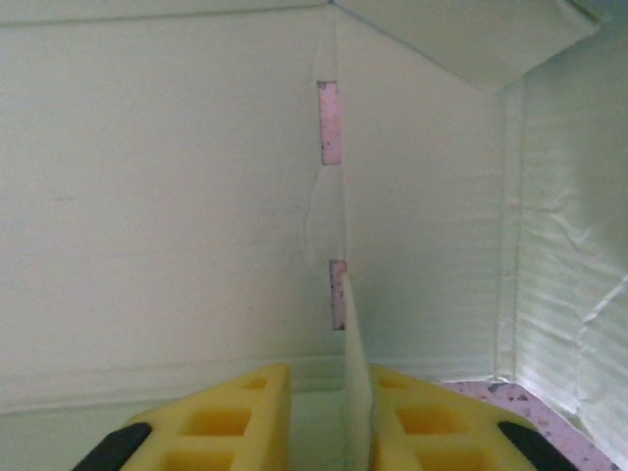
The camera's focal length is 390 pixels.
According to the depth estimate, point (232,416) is 7.2 cm from the camera.
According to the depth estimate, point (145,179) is 9.8 cm from the camera.
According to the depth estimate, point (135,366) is 10.8 cm from the camera.
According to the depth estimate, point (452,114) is 9.5 cm from the camera.
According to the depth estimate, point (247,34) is 9.1 cm from the camera.
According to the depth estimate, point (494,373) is 11.0 cm from the camera.
